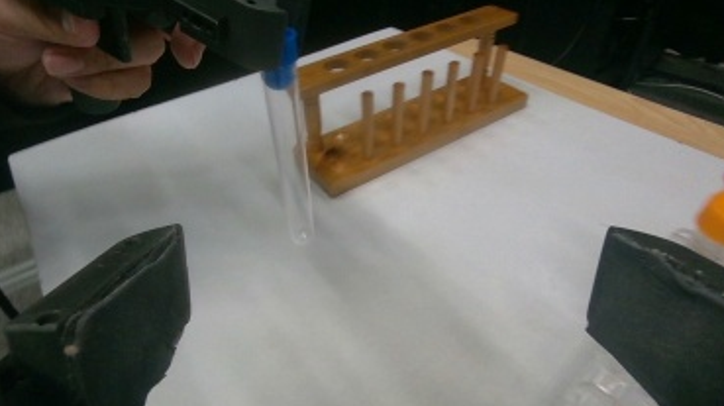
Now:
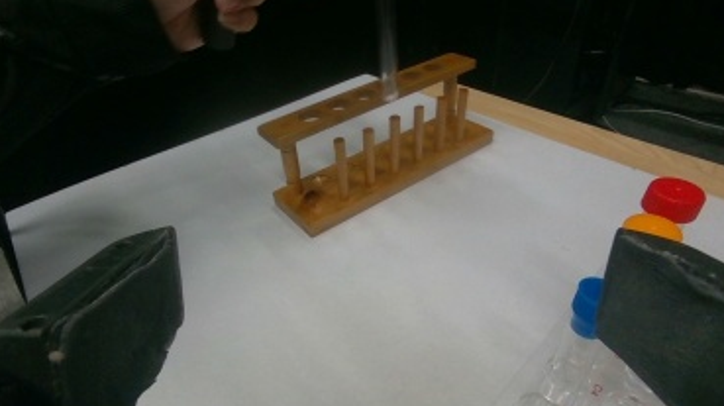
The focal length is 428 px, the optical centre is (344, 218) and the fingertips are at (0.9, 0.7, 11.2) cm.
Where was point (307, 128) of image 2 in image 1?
[332, 79]
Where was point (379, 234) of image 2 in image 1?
[404, 198]
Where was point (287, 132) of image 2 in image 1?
[310, 82]
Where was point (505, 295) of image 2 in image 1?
[539, 271]
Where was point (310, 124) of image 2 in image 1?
[336, 75]
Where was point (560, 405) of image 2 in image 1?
[615, 396]
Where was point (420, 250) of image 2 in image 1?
[448, 217]
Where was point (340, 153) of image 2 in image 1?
[367, 109]
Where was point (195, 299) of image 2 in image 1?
[209, 265]
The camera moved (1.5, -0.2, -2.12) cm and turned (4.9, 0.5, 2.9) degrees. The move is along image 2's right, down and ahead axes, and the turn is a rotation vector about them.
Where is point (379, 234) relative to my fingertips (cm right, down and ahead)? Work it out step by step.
In image 1: (404, 198)
Lens distortion: small
With the camera's turn undone = (404, 198) rotated by (-4.9, -0.5, -2.9) degrees = (400, 232)
Disparity in x = 400 - 379 = 21 px
Pixels from centre = 400 - 344 = 56 px
Depth = (focal length * move right - pixels from centre * move ahead) / disparity = (428 * 1.5 - 56 * (-2.12)) / 21 = (642 - (-118.72)) / 21 = 760.72 / 21 = 36.2 cm
Right of the camera = (x - centre x) * depth / focal length = (379 - 344) * 36.2 / 428 = 3.0 cm
Down from the camera = (y - centre y) * depth / focal length = (234 - 218) * 36.2 / 428 = 1.4 cm
Offset = (right, down, depth) - fingertips = (3.0, 1.4, 36.2) - (0.9, 0.7, 11.2) = (2.1, 0.7, 25.0) cm
Between the fingers? no
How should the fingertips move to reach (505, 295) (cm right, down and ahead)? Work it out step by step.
In image 1: (539, 271)
Lens distortion: small
With the camera's turn undone = (539, 271) rotated by (-4.9, -0.5, -2.9) degrees = (540, 298)
Disparity in x = 540 - 505 = 35 px
Pixels from centre = 540 - 344 = 196 px
Depth = (focal length * move right - pixels from centre * move ahead) / disparity = (428 * 1.5 - 196 * (-2.12)) / 35 = (642 - (-415.52)) / 35 = 1057.52 / 35 = 30.2 cm
Right of the camera = (x - centre x) * depth / focal length = (505 - 344) * 30.2 / 428 = 11.4 cm
Down from the camera = (y - centre y) * depth / focal length = (295 - 218) * 30.2 / 428 = 5.4 cm
Offset = (right, down, depth) - fingertips = (11.4, 5.4, 30.2) - (0.9, 0.7, 11.2) = (10.5, 4.7, 19.0) cm
Between the fingers? no
